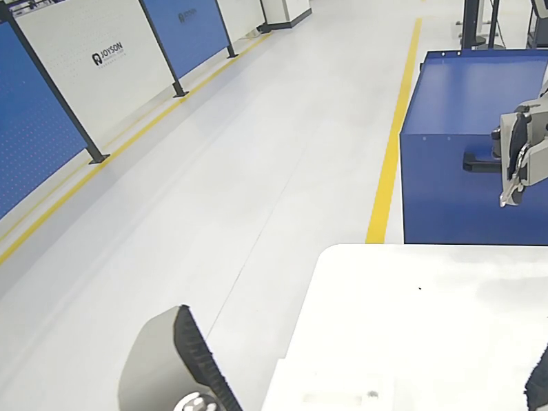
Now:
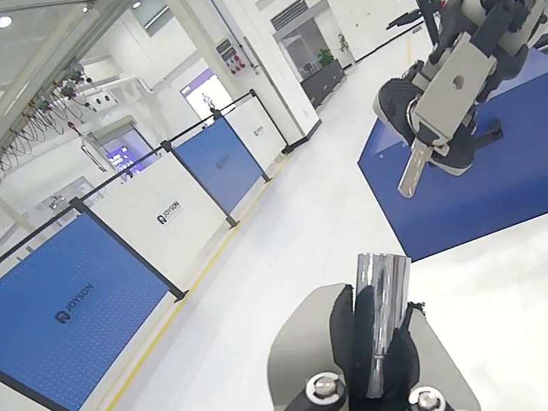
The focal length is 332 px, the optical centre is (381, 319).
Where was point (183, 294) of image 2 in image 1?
[103, 157]
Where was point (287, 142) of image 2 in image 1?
[266, 19]
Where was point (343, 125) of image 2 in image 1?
[335, 29]
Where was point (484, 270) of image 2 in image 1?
[476, 277]
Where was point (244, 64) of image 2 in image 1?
out of view
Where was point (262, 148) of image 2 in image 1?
[236, 15]
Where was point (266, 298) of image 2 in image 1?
[210, 199]
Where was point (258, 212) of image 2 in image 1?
[214, 91]
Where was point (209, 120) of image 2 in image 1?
out of view
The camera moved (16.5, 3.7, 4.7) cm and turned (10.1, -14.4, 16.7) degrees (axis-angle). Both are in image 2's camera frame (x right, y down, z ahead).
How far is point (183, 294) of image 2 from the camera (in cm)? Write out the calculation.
Same point in image 1: (103, 157)
Lens distortion: too large to triangulate
Estimated depth ≈ 331.9 cm
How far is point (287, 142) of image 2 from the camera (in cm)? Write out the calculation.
Same point in image 1: (266, 19)
Lens distortion: too large to triangulate
Estimated depth ≈ 591.4 cm
